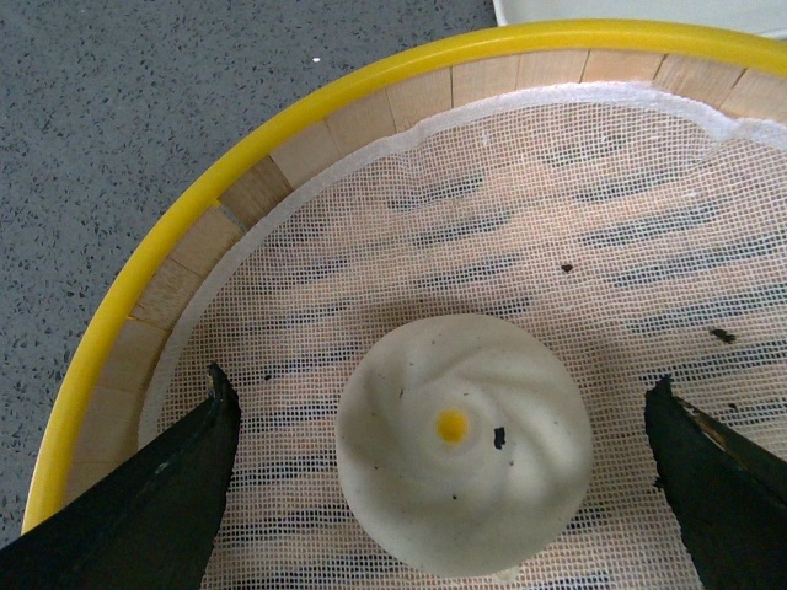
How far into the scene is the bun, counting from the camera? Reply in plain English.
Roughly 9.3 cm.
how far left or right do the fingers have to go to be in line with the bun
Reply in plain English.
It's 0.4 cm right.
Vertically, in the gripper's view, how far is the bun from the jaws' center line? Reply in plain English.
Target offset 0.4 cm down.
